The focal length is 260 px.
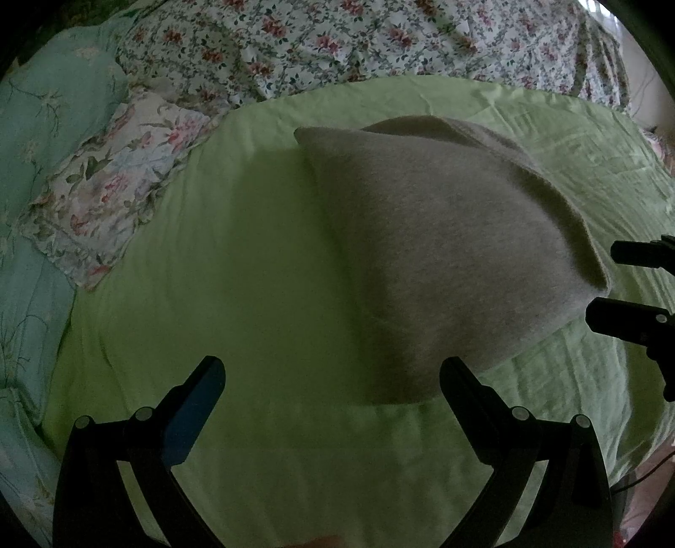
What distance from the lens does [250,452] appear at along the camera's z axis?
15.6 centimetres

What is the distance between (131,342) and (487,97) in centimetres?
69.0

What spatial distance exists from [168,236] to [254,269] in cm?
16.5

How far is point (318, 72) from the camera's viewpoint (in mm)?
395

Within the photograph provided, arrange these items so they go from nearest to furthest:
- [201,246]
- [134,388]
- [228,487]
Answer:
1. [228,487]
2. [134,388]
3. [201,246]

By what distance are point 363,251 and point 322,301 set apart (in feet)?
0.192

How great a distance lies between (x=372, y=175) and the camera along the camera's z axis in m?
0.180

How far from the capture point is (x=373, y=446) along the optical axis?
14.7 centimetres

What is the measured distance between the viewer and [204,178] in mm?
335

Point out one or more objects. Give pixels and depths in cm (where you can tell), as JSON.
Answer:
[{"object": "floral quilt", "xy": [337, 42]}, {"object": "floral pillow", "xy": [114, 181]}, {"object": "grey knitted garment", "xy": [443, 252]}, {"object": "teal pillow", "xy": [50, 118]}, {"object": "light green sheet", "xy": [252, 295], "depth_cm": 22.5}]

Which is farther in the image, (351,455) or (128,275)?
(128,275)

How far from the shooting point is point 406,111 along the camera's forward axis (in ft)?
1.086

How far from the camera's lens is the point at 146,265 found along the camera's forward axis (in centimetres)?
27.6

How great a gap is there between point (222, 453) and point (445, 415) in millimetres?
169

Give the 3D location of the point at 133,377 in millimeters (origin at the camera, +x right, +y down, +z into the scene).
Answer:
(-219, 103, 204)

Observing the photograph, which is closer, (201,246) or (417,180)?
(417,180)

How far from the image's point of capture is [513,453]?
47mm

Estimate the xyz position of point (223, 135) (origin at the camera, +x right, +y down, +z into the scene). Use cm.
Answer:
(-20.1, -26.3, 38.3)
